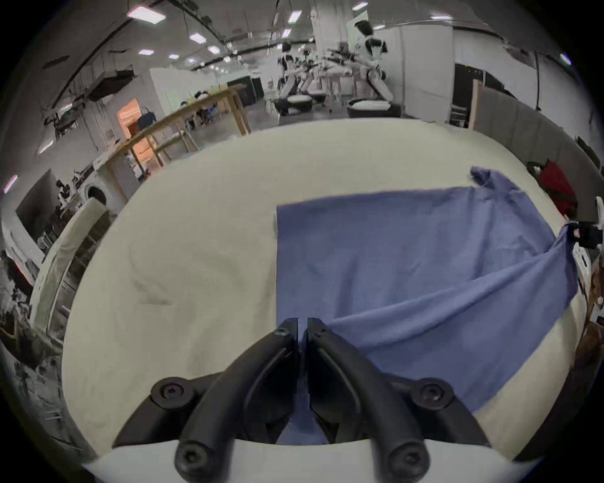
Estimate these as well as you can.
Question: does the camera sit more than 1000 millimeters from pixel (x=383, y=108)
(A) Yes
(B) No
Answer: (A)

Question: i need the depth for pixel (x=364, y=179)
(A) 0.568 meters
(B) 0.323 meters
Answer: (B)

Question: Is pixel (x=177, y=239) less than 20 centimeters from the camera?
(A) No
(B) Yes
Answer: (A)

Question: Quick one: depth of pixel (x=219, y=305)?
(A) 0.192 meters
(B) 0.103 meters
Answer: (A)

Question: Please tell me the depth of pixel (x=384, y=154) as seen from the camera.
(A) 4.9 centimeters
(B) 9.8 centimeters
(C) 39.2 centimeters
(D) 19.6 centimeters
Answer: (C)

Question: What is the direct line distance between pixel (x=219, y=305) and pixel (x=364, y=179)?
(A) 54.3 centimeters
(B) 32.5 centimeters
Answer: (B)

